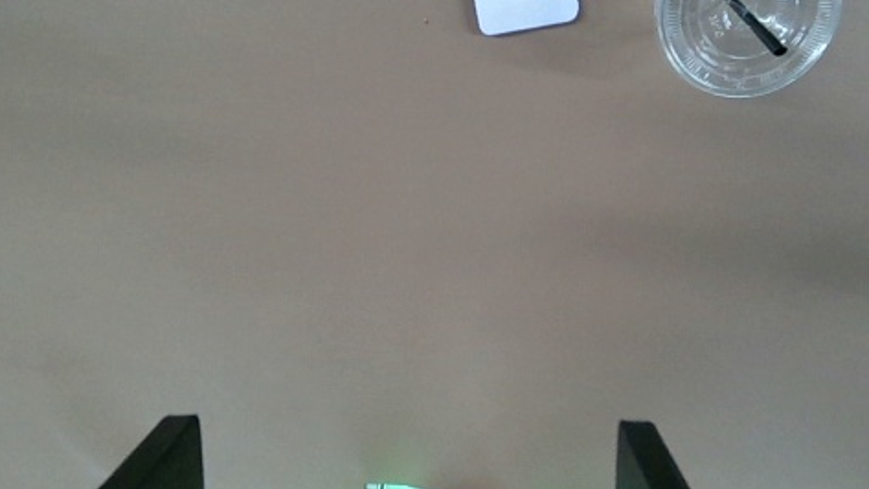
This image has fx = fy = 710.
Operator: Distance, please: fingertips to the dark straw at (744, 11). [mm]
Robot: The dark straw at (744, 11) lies roughly 317 mm from the fingertips.
